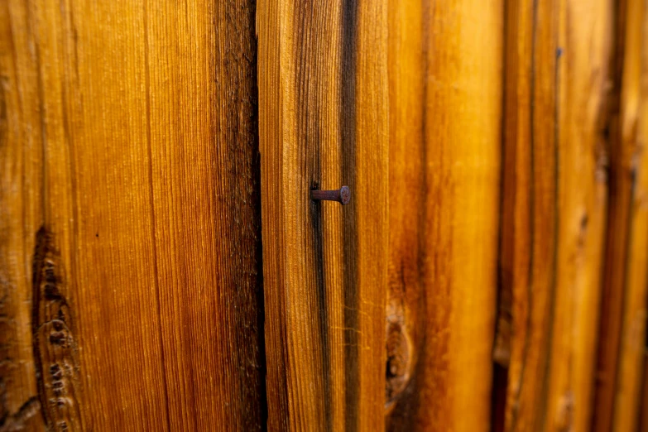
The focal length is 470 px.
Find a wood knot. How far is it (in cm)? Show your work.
Location: (396, 362)
Edges: (391, 404), (398, 322)
Size in the image = sqrt((398 - 391)^2 + (404 - 322)^2) = 82 px
True size ≈ 4.2 cm
Depth = focal length * true size / size in the image = 470 * 4.2 / 82 = 24.1 cm
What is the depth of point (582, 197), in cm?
31.0
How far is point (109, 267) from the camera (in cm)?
15.4
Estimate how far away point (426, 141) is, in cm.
24.1
